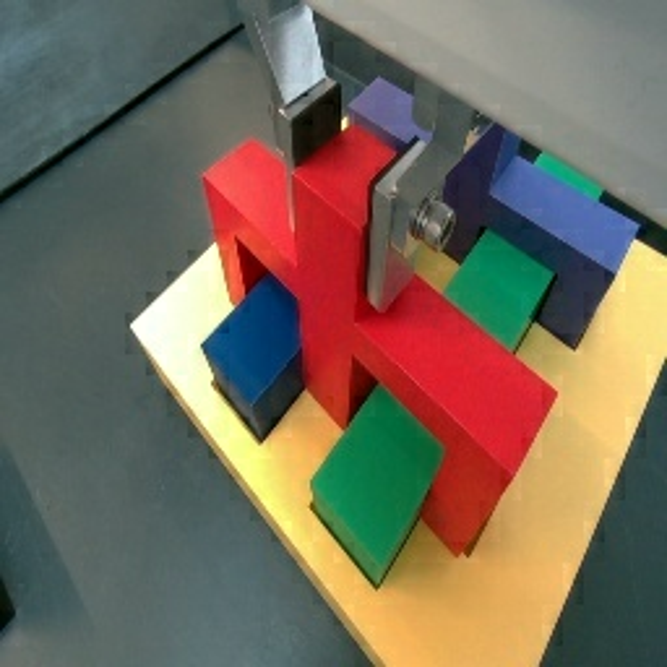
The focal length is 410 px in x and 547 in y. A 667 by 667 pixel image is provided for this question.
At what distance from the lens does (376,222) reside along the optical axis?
112 mm

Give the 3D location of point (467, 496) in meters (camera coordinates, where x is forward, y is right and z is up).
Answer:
(0.140, 0.049, -0.042)

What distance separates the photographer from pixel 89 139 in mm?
400

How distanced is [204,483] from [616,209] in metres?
0.325

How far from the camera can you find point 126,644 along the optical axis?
213 millimetres

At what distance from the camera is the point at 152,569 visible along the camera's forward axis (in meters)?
0.228

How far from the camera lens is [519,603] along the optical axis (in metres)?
0.162

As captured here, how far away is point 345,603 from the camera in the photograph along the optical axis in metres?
0.167

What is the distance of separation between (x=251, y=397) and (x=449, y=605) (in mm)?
104

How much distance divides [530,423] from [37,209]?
1.352ft

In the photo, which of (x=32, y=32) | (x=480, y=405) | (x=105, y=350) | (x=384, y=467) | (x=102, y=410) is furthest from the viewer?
(x=32, y=32)

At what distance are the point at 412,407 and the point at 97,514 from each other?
0.207m

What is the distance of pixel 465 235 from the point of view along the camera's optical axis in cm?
22.9

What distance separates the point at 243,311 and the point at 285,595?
0.387ft

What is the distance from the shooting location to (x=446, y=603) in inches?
6.47

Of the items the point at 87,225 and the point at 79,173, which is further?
the point at 79,173

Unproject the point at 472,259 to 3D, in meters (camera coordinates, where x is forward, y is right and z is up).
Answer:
(0.205, 0.074, 0.028)

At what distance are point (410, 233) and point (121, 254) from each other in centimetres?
29.3

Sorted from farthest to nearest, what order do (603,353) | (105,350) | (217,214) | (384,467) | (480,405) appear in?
(105,350) > (603,353) > (217,214) > (384,467) > (480,405)

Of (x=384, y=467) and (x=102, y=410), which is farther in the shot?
(x=102, y=410)

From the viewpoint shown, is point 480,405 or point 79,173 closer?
point 480,405

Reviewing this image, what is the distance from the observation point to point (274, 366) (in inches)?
7.19

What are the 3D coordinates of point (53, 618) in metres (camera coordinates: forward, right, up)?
(0.220, -0.149, -0.117)
